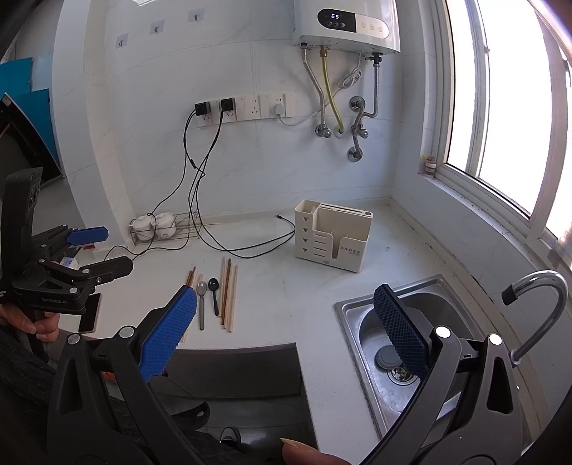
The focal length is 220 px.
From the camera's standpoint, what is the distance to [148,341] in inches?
2.44

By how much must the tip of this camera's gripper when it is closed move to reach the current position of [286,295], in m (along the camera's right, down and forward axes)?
(0.004, 0.149, 0.435)

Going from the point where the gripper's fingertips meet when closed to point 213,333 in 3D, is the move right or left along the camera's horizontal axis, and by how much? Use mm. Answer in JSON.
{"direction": "left", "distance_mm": 173}

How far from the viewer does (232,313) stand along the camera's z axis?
1.687 ft

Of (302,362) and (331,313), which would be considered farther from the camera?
(331,313)

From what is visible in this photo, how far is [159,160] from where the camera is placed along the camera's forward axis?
2.375ft

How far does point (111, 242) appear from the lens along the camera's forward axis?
0.710 m

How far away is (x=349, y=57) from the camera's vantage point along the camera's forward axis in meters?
0.603

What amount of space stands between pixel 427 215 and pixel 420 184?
122 millimetres

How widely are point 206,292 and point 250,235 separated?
0.962ft

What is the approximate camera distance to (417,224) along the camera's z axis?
76.8 cm

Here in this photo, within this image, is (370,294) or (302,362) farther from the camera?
(370,294)

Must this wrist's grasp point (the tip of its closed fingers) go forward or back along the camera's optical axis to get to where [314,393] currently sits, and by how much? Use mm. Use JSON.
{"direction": "forward", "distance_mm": 208}

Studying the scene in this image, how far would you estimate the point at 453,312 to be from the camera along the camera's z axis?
1.515 ft

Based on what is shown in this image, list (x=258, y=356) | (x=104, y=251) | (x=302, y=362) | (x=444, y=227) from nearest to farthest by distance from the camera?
(x=302, y=362) → (x=258, y=356) → (x=444, y=227) → (x=104, y=251)

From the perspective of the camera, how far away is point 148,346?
6.1cm

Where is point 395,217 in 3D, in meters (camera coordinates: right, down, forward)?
(0.487, -0.038, 0.875)

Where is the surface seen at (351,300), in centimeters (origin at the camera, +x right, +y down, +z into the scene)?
(17.5, 19.4, 53.0)

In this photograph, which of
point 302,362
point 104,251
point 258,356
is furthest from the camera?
point 104,251

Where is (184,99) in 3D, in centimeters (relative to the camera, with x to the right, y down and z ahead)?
(-34.9, -44.3, 62.0)

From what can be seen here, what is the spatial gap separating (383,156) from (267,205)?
1.761 feet

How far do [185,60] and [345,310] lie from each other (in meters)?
0.926

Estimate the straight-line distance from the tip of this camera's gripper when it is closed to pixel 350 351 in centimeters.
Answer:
39.9

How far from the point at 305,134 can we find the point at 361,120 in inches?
8.51

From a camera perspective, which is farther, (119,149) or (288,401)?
(288,401)

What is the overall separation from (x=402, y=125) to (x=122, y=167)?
1.174 metres

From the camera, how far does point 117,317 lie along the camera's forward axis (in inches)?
18.71
